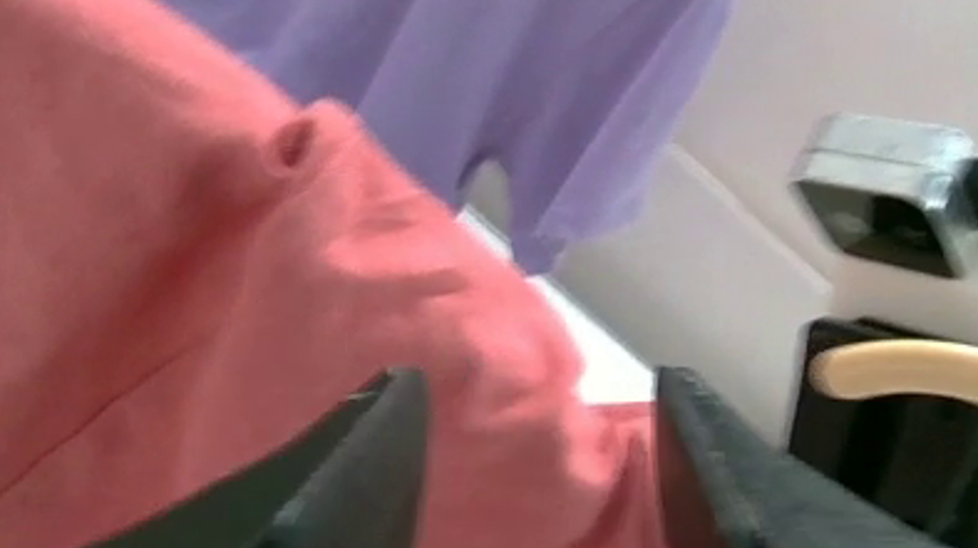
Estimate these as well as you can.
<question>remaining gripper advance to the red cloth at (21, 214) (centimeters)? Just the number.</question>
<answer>3.3</answer>
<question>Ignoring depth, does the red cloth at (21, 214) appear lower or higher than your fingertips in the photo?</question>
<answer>higher</answer>
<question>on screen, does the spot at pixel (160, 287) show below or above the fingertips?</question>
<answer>above</answer>
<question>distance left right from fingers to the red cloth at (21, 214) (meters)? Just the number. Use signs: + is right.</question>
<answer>-0.090</answer>
